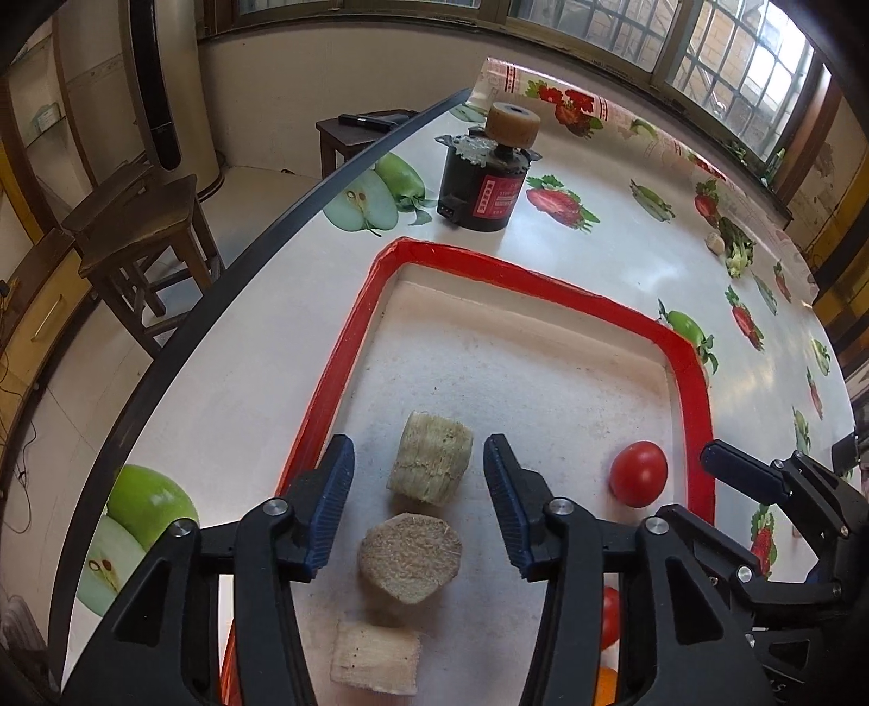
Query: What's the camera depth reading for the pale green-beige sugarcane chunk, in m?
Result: The depth is 0.119 metres.
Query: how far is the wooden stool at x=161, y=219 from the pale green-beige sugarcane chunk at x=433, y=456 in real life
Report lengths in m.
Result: They're about 0.905 metres apart.
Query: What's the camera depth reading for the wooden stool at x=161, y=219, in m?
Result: The camera is 0.611 metres from the wooden stool at x=161, y=219.
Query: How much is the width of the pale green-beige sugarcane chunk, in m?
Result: Around 0.027 metres across.
